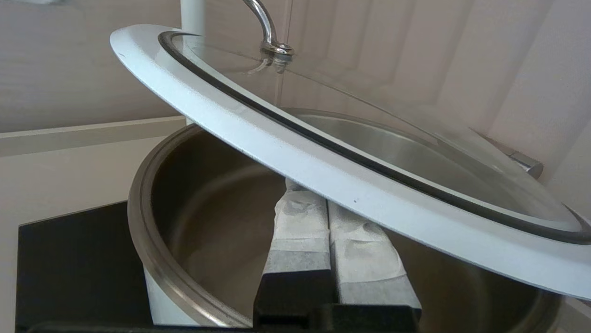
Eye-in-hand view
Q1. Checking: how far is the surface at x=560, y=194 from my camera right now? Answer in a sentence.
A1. The image puts the surface at x=560, y=194 at a depth of 30.8 cm.

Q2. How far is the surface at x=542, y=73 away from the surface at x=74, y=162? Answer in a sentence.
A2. As the crow flies, the surface at x=542, y=73 to the surface at x=74, y=162 is 58.4 cm.

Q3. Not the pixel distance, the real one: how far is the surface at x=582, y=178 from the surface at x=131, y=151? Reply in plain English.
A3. Straight-line distance, the surface at x=582, y=178 to the surface at x=131, y=151: 56.6 cm.

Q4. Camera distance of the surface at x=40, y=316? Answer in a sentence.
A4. In camera coordinates, the surface at x=40, y=316 has a depth of 23.1 cm.

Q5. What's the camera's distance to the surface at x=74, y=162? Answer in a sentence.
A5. The range from the camera to the surface at x=74, y=162 is 42.2 cm.

